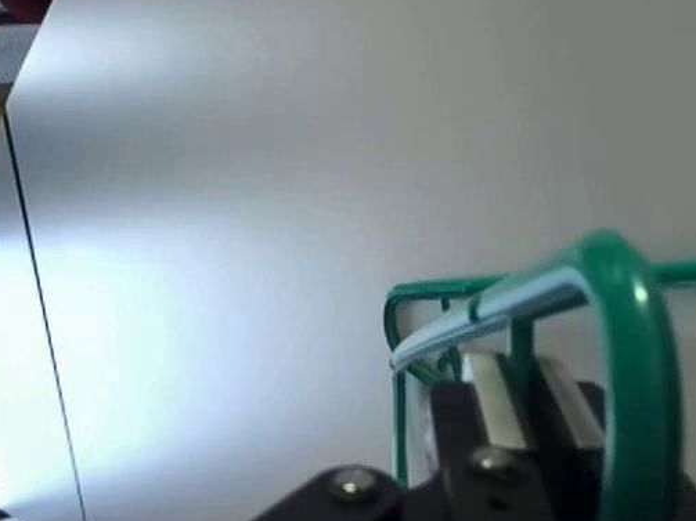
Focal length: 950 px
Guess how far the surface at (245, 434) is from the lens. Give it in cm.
75.1 cm
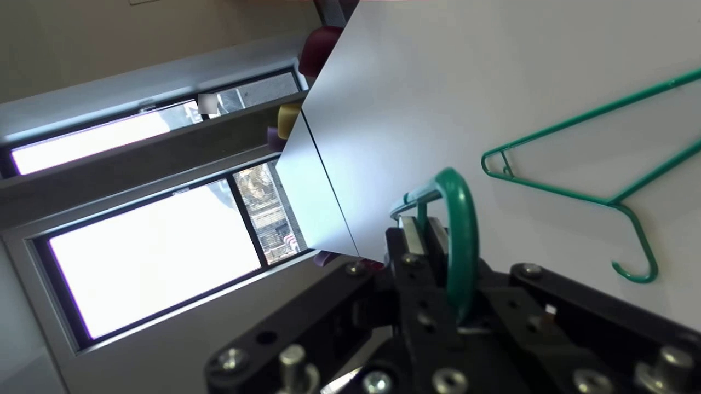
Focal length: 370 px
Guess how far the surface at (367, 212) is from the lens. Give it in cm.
141.0 cm
